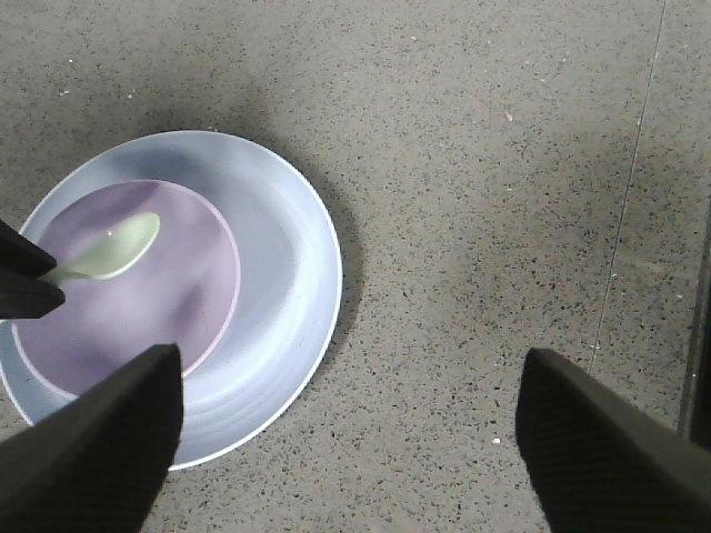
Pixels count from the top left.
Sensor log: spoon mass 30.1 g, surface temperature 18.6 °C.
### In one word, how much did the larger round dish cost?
Unknown

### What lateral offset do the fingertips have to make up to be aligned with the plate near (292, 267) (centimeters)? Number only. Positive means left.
4.1

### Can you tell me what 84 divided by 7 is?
It's 12

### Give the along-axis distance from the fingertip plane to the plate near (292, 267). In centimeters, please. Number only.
24.3

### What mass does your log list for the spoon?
30.1 g

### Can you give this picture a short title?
Green Spoon Over Pastel Dishes

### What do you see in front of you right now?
A pale green spoon is held by a dark gripper tip over a lilac dish that sits on a larger light blue dish, all on a speckled grey surface.

